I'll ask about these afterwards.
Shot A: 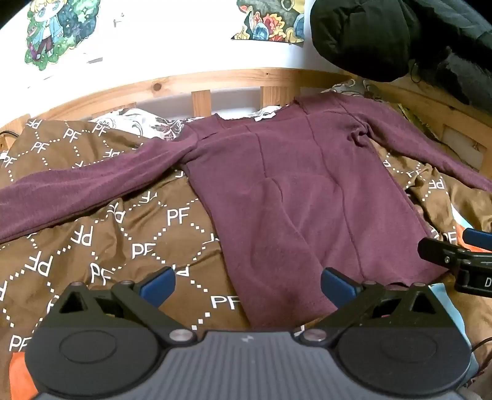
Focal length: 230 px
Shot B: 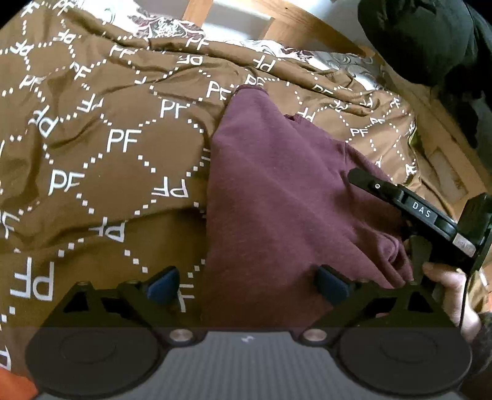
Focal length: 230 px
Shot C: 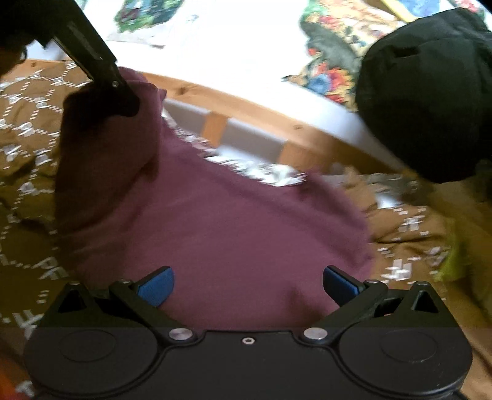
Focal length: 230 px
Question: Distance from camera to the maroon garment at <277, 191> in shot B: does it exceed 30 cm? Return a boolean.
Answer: false

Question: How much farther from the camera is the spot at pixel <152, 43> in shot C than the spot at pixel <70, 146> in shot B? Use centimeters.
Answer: 33.5 cm

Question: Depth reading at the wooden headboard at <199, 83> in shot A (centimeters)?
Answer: 48.8 cm

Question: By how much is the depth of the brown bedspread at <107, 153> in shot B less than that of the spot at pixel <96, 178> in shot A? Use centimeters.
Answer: 12.0 cm

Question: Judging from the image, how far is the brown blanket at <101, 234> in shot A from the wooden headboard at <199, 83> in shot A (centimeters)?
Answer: 42.9 cm

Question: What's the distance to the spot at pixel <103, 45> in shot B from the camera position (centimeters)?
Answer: 19.4 cm

